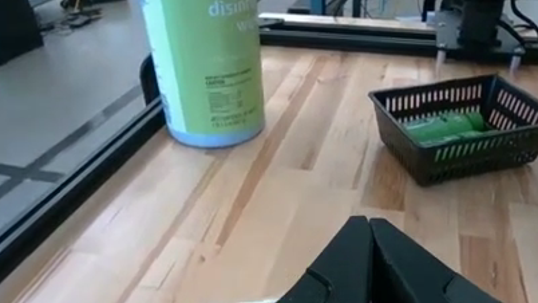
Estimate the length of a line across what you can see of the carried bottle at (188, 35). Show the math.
True span ~ 10.1 cm
Edges: (148, 38), (258, 30)
Apparent span = sqrt((258 - 148)**2 + (38 - 30)**2) = 110 px
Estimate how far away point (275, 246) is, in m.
0.34
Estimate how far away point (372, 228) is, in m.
0.10
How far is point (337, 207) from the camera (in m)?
0.38
